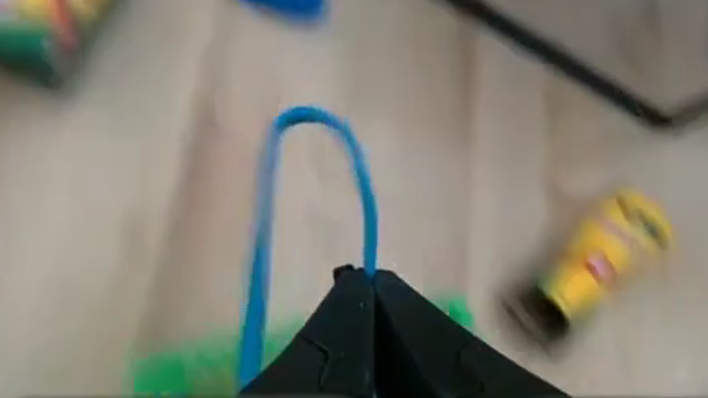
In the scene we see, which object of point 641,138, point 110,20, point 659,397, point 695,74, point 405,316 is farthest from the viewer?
point 695,74

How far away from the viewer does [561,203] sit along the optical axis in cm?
28.8

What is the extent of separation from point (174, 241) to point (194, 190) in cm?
2.3

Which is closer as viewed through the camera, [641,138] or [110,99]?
[110,99]

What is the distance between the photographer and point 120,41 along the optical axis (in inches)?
8.70

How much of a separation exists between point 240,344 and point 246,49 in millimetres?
132

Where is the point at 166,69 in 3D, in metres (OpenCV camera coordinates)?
(-0.081, -0.056, 0.225)

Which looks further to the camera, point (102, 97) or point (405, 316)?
point (102, 97)

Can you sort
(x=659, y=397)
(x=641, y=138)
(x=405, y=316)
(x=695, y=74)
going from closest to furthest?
(x=405, y=316) → (x=659, y=397) → (x=641, y=138) → (x=695, y=74)

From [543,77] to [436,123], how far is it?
0.271 ft

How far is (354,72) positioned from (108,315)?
0.513 ft

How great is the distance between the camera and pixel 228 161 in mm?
224

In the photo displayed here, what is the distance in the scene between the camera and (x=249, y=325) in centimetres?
20.9

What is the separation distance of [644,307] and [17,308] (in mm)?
296

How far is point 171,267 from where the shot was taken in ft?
0.667

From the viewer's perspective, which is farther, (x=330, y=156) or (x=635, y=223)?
(x=635, y=223)

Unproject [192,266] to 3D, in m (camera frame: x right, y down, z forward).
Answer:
(-0.064, 0.027, 0.206)

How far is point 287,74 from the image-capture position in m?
0.247

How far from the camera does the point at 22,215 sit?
0.188 metres

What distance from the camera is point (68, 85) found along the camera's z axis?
0.207 m

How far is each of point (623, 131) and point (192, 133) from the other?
0.814ft

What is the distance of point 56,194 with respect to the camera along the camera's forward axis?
19.5 cm

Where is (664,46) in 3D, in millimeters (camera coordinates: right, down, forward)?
(202, -100, 359)
